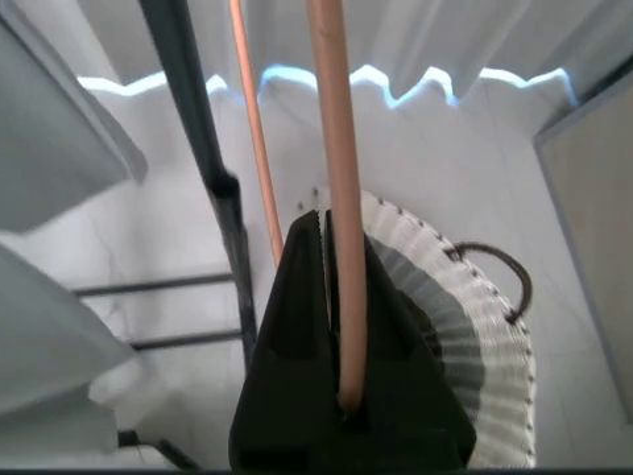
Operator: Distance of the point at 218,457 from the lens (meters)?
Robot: 0.970 meters
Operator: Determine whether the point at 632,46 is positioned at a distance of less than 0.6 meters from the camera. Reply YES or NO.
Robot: NO
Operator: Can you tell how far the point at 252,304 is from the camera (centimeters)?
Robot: 104.4 centimeters
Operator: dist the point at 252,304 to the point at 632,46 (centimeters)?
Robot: 118.9 centimeters
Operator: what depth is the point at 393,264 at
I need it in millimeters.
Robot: 878 millimeters
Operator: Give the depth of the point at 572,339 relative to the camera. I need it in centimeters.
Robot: 115.3 centimeters
